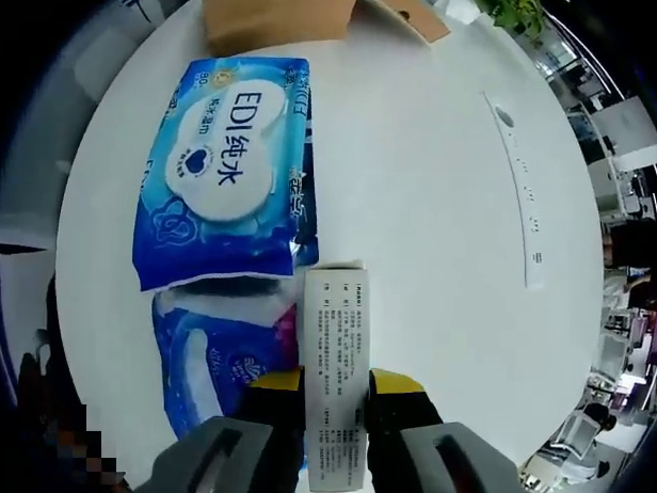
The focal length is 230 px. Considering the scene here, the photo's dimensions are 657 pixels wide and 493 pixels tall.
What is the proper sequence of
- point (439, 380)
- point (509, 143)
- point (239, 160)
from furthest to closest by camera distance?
point (509, 143), point (439, 380), point (239, 160)

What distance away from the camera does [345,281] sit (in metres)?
0.097

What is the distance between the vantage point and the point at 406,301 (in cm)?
16.1

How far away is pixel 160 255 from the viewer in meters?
0.101

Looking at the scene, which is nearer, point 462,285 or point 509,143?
point 462,285

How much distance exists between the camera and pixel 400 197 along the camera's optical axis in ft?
0.559

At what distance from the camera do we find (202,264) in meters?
0.104

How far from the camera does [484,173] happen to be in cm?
19.3

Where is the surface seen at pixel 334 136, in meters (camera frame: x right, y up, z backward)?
(0.004, 0.091, -0.169)

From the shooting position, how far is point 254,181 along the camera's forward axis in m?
0.116

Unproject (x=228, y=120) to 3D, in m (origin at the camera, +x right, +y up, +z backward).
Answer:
(-0.064, 0.082, -0.118)

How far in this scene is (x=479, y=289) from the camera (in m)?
0.174

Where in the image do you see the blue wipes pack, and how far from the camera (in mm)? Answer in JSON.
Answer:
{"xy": [229, 170], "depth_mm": 114}

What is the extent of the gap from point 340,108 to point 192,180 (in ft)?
0.452

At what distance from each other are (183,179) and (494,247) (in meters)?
0.264

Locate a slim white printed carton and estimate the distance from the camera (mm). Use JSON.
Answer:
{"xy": [336, 362], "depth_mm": 84}

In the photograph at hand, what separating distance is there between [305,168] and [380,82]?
0.137 meters

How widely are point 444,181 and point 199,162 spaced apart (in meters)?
0.193

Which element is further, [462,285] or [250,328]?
[462,285]
